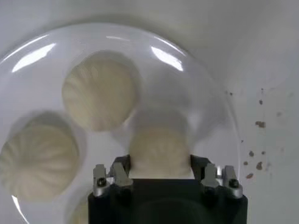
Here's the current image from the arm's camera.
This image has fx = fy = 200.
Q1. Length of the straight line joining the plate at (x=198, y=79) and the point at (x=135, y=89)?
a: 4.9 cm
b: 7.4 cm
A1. b

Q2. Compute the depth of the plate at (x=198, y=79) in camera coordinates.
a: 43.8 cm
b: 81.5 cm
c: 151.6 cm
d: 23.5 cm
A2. d

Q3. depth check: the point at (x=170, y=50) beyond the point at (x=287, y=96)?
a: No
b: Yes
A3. a

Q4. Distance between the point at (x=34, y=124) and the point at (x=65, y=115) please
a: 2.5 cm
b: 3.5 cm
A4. b

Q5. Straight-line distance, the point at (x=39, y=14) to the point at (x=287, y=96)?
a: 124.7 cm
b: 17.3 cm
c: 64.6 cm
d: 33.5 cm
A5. d

